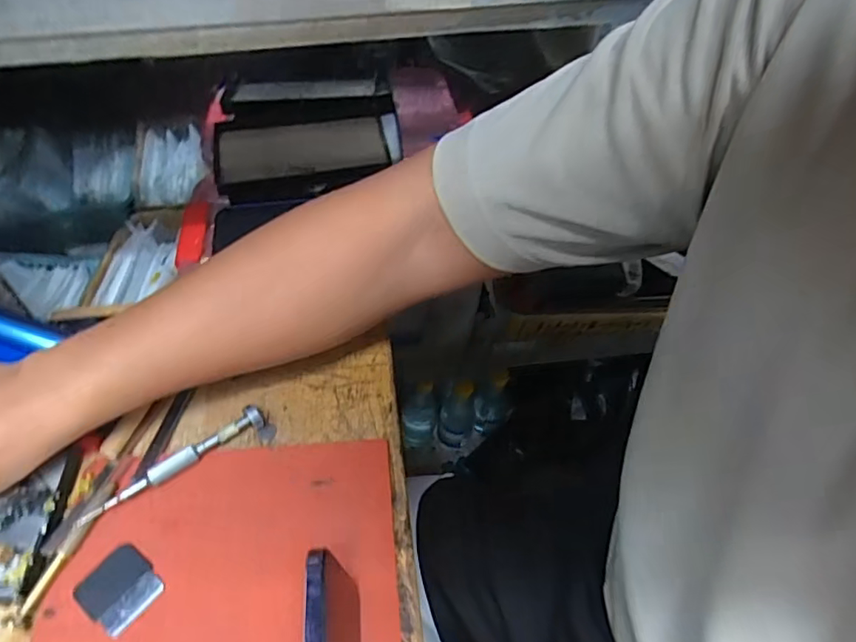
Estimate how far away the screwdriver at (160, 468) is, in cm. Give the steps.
Edge pixels: (77, 519), (266, 416)
True size parallel to the image plane ~ 14.1 cm
Size in pixels = sqrt((266 - 77)**2 + (519 - 416)**2) = 215 px
Focal length ~ 550 px
Depth = focal length * true size / size in pixels = 550 * 14.1 / 215 = 36.1 cm
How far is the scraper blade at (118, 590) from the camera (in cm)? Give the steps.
Edge pixels: (89, 619), (150, 561)
True size parallel to the image plane ~ 4.8 cm
Size in pixels = sqrt((150 - 89)**2 + (619 - 561)**2) = 84 px
Depth = focal length * true size / size in pixels = 550 * 4.8 / 84 = 31.4 cm
